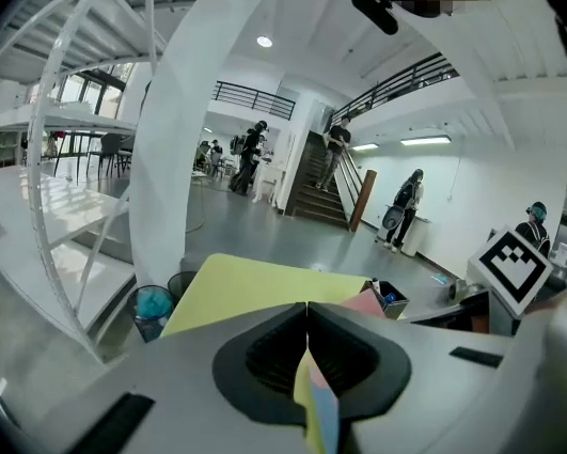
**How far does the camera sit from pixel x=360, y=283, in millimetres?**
Approx. 535 millimetres

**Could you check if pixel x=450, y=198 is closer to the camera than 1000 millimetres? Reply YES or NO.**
NO

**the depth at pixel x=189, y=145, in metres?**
Approx. 0.723 metres

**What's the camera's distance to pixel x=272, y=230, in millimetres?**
Approx. 2069 millimetres

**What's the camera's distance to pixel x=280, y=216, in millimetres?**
Approx. 2673 millimetres

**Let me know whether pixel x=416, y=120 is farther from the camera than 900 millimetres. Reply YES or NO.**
YES

